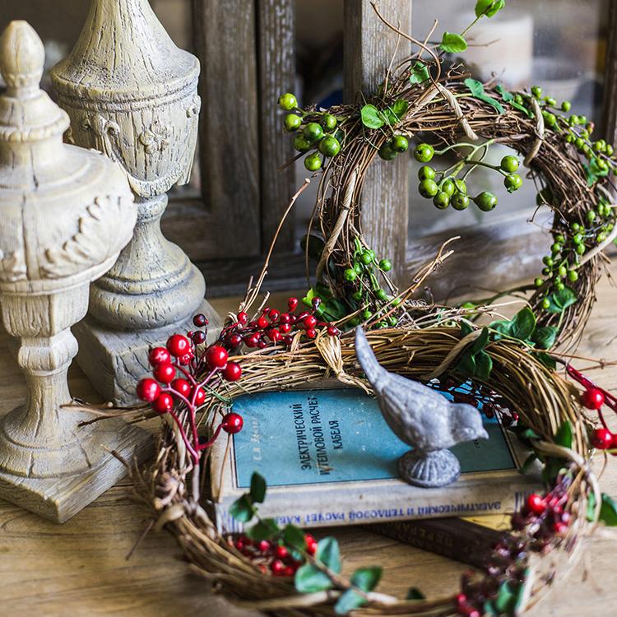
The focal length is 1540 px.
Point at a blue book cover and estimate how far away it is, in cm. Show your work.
Pixel: (351, 465)
Endpoints: (215, 450), (536, 482)
Span in pixels = √((536 - 215)² + (482 - 450)²) = 323 px
Actual span ≈ 20.0 cm
Depth = focal length · actual span / span in pixels = 1540 · 20.0 / 323 = 95.4 cm
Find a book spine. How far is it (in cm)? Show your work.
Pixel: (375, 508)
Endpoints: (217, 516), (523, 501)
Span in pixels = √((523 - 217)² + (516 - 501)²) = 306 px
Actual span ≈ 18.6 cm
Depth = focal length · actual span / span in pixels = 1540 · 18.6 / 306 = 93.6 cm
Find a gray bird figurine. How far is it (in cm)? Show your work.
Pixel: (419, 421)
Endpoints: (355, 331), (459, 474)
Span in pixels = √((459 - 355)² + (474 - 331)²) = 177 px
Actual span ≈ 10.7 cm
Depth = focal length · actual span / span in pixels = 1540 · 10.7 / 177 = 93.1 cm
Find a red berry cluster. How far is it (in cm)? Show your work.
Pixel: (189, 380)
Endpoints: (194, 317), (197, 459)
Span in pixels = √((197 - 194)² + (459 - 317)²) = 142 px
Actual span ≈ 8.8 cm
Depth = focal length · actual span / span in pixels = 1540 · 8.8 / 142 = 95.4 cm
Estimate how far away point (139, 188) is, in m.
1.048
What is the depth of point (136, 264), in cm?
108.8
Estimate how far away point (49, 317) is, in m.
0.941
